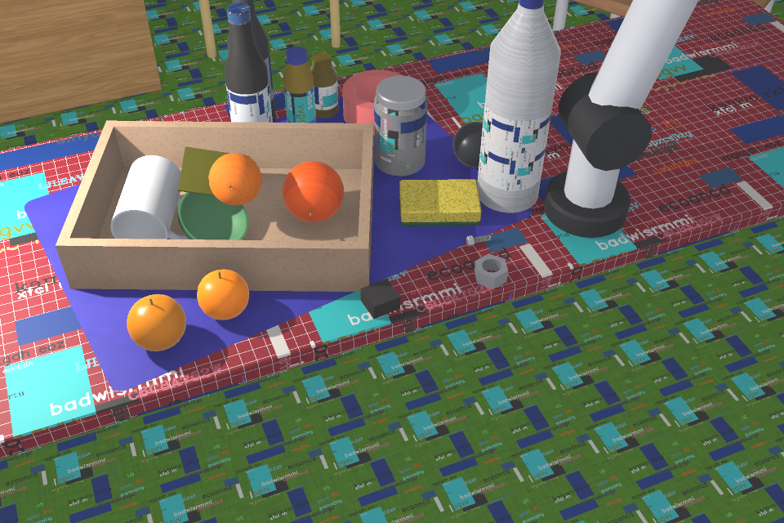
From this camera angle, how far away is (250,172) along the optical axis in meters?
1.130

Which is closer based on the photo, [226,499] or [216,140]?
[216,140]

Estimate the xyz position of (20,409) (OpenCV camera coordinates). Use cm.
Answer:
(-41.6, 16.6, 99.4)

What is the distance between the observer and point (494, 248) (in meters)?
1.189

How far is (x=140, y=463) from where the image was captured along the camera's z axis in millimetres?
1668

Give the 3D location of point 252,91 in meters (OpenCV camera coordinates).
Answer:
(-0.195, -0.237, 1.242)

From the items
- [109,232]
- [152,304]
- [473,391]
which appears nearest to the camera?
[152,304]

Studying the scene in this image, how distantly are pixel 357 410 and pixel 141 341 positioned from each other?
31.29 inches

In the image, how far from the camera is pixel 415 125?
48.57 inches

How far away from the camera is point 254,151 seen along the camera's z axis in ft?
4.208

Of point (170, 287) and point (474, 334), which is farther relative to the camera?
point (474, 334)

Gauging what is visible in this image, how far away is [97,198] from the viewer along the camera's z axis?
1188 mm

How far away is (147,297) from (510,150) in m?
0.497

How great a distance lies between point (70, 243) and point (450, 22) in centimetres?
201.5

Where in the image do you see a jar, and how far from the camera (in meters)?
[400,126], 1.228 meters

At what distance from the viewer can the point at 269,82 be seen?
134.2 centimetres

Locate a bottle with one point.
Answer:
[299,87]

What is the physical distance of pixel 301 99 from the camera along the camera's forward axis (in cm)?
130.9

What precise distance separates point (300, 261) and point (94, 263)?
0.256 m
